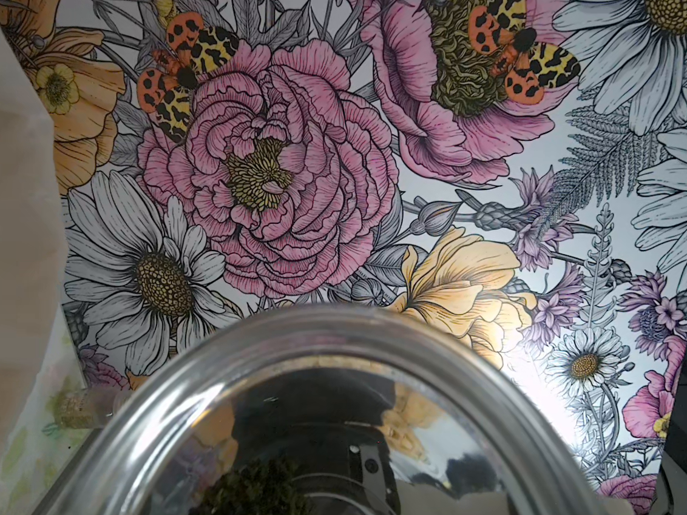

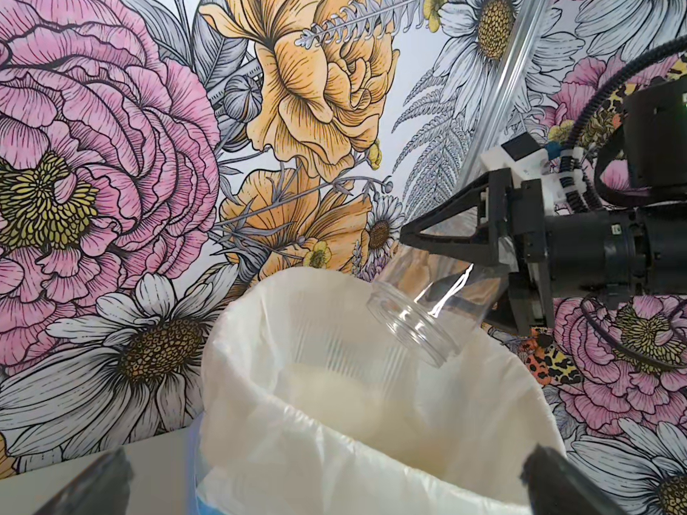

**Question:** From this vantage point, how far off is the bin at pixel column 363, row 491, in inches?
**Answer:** 8.3in

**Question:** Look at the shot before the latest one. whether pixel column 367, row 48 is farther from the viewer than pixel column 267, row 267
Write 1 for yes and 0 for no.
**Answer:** 0

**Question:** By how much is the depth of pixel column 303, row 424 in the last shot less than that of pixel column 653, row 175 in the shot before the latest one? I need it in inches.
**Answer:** 13.9in

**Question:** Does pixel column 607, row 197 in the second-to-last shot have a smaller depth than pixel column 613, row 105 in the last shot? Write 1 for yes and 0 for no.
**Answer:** 1

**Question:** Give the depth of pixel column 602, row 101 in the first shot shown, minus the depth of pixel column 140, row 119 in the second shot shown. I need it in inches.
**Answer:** 5.2in

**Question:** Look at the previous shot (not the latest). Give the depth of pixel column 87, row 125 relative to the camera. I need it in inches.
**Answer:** 21.4in

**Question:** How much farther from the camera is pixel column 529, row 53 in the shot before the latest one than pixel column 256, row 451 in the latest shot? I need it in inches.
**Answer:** 11.2in

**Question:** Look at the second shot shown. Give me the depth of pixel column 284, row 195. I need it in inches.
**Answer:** 22.2in

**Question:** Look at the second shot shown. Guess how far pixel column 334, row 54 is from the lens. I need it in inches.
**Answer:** 21.0in

